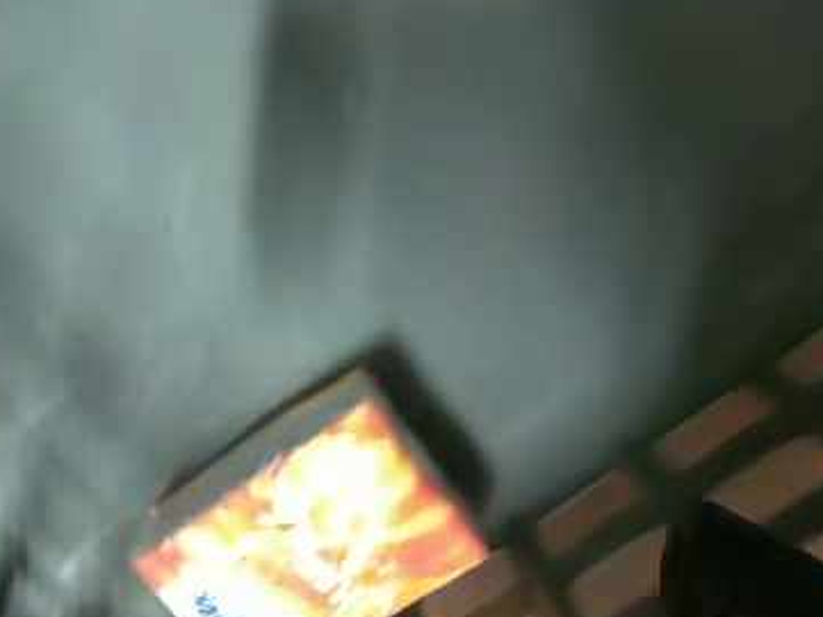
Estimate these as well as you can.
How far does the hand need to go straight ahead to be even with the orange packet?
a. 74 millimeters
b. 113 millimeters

a. 74 millimeters

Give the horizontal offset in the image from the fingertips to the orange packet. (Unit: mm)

2 millimeters right

